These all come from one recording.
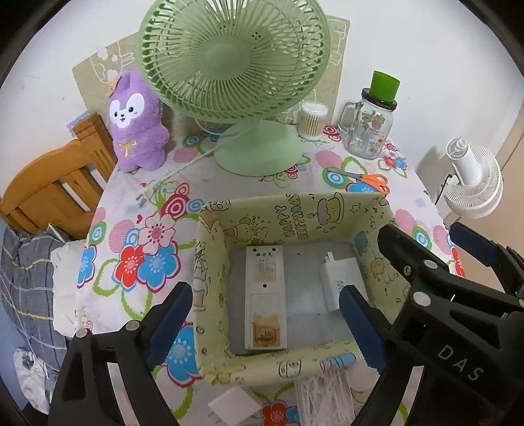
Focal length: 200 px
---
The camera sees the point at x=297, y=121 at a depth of 16.3 inches.
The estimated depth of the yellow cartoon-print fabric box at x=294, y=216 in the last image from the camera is 8.4 inches.
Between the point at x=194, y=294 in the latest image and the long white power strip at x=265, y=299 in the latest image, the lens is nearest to the point at x=194, y=294 in the latest image.
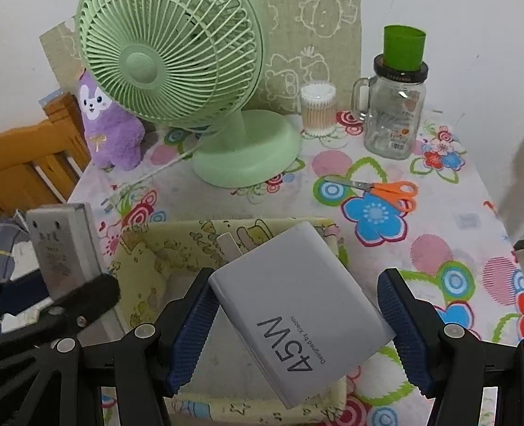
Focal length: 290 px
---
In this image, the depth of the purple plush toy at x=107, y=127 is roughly 17.0 inches.
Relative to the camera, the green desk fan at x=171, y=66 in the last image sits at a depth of 9.0 inches.
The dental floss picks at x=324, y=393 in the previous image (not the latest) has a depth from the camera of 6.3 inches.
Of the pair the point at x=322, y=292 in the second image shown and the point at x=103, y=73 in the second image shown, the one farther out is the point at x=103, y=73 in the second image shown.
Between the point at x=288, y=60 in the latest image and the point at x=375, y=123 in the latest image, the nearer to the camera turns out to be the point at x=375, y=123 in the latest image.
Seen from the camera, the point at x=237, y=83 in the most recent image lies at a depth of 10.2 inches.
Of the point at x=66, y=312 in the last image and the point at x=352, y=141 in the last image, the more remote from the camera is the point at x=352, y=141 in the last image.
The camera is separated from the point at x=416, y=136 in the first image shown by 19.3 inches.
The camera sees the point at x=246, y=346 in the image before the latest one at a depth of 7.3 inches.
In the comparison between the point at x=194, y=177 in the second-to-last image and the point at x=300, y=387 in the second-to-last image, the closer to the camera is the point at x=300, y=387 in the second-to-last image.
